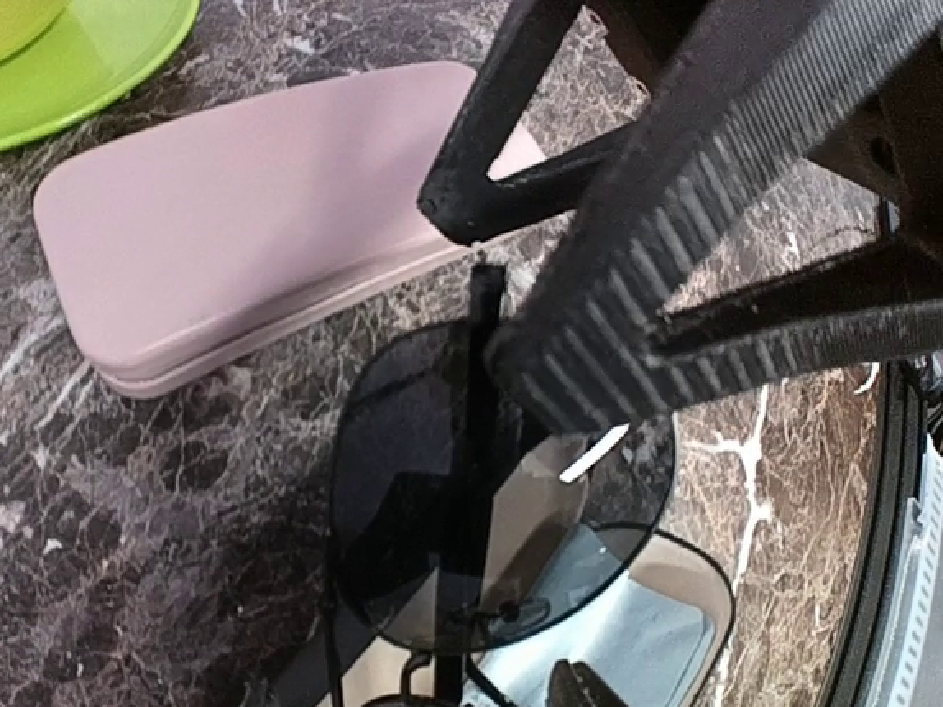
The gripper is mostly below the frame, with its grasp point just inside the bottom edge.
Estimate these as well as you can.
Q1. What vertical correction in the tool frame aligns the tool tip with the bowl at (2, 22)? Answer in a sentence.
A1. Offset is 5.9 inches up.

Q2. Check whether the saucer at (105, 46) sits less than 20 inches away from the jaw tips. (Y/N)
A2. Y

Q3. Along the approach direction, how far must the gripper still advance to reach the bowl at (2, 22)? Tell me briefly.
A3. 4.1 inches in the pointing direction.

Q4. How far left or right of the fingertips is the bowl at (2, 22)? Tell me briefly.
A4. About 5.5 inches to the left.

